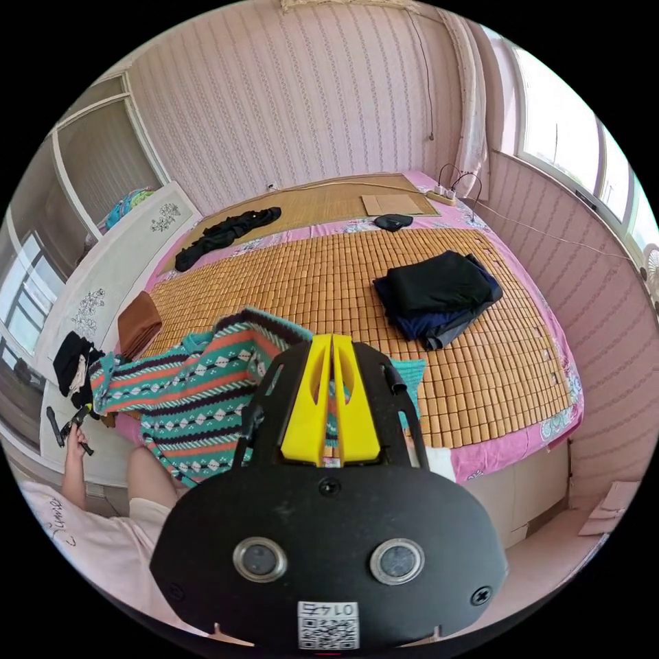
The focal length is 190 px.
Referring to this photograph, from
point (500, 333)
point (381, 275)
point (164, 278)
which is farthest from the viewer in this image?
point (164, 278)

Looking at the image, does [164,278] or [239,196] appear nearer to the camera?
[164,278]

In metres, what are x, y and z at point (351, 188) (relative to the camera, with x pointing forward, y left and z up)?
(1.205, -0.155, 1.108)

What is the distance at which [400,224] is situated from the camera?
822mm

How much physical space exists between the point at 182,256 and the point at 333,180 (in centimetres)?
138.6

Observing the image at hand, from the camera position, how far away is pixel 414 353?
0.509m

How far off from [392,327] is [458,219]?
84.7 cm

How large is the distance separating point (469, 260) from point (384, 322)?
15.44 inches

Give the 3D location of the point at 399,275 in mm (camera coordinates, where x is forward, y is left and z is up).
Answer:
(571, -216, 189)

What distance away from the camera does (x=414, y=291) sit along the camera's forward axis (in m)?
0.527

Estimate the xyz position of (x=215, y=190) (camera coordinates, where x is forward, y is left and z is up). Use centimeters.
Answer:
(143.8, 118.8, 149.1)

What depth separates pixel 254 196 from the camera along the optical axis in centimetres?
156.7

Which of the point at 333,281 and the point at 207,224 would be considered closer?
the point at 333,281

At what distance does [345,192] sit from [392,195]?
0.348 metres

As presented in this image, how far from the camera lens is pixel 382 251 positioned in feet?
2.482

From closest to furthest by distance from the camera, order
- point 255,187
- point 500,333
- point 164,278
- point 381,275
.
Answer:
1. point 500,333
2. point 381,275
3. point 164,278
4. point 255,187

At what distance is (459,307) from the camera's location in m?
0.488

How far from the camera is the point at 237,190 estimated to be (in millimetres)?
1488

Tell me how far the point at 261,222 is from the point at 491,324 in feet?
4.448

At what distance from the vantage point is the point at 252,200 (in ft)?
4.892

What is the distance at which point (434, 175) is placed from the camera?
4.125 ft

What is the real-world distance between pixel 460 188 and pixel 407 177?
1.649 feet

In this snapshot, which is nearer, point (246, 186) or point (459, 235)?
point (459, 235)
